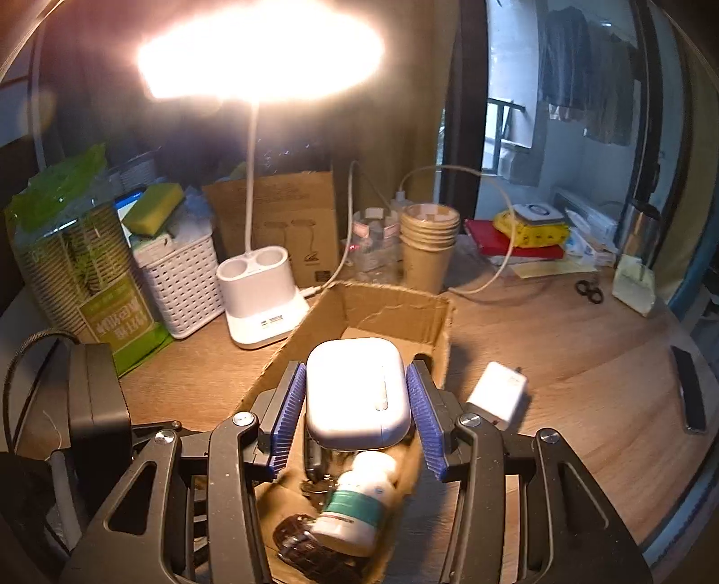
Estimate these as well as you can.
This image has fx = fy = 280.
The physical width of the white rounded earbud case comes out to 1.6 inches.
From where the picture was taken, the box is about 11.4 inches away.
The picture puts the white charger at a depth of 8.4 inches.
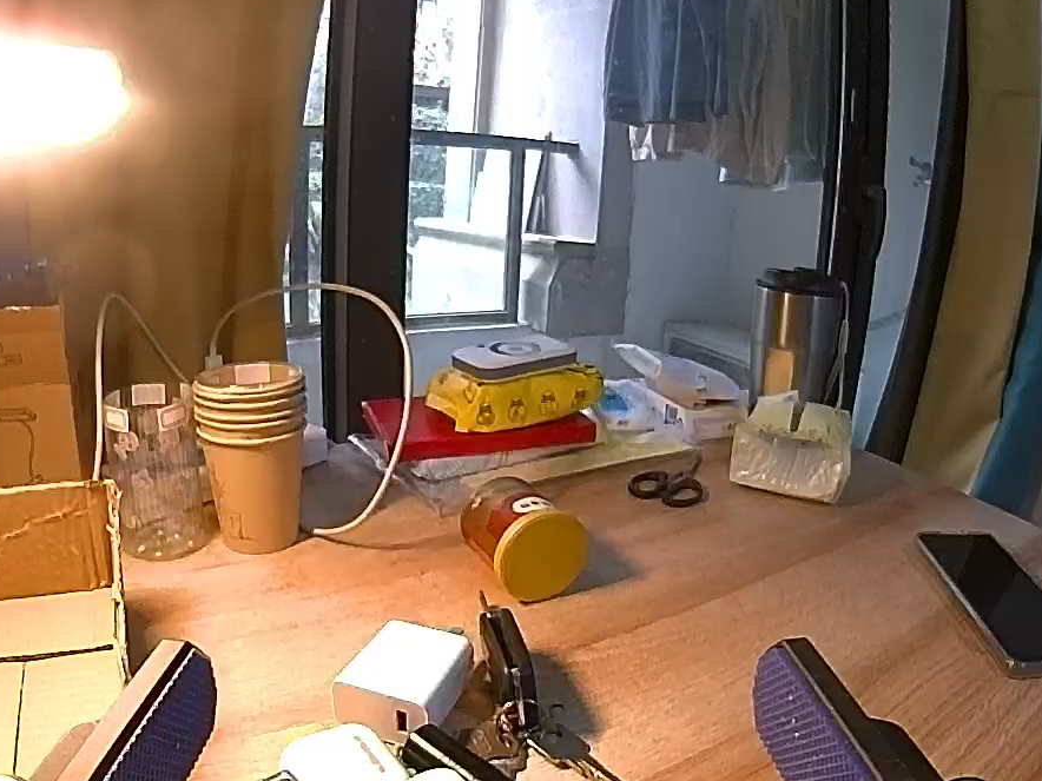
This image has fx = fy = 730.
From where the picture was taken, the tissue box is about 21.1 inches away.
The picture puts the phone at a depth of 14.4 inches.
